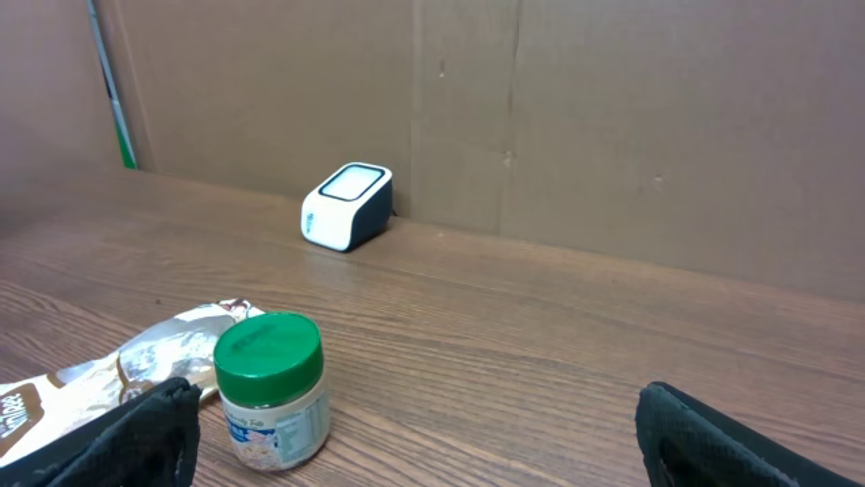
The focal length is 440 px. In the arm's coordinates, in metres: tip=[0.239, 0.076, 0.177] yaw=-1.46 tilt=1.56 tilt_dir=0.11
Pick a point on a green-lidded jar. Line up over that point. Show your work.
Green-lidded jar: pixel (268, 356)
Spot straight below the gripper: below the image
Offset right in the image ≈ -0.095 m
Offset up in the image ≈ 0.140 m
Image right, in the arm's axes = (cos(yaw), sin(yaw)) = (cos(-1.46), sin(-1.46)) = (0.111, -0.994)
Image up, in the arm's axes = (-sin(yaw), cos(yaw)) = (0.994, 0.111)
Move = offset right × image right + offset up × image up = -0.095 × (0.111, -0.994) + 0.140 × (0.994, 0.111) = (0.129, 0.110) m
New position = tip + move = (0.239, 0.076) + (0.129, 0.110) = (0.368, 0.186) m
Distance to move = √(0.129² + 0.110²) = 0.170 m
Already lined up (within 0.02 m)? 0.170 ≥ 0.02, so no
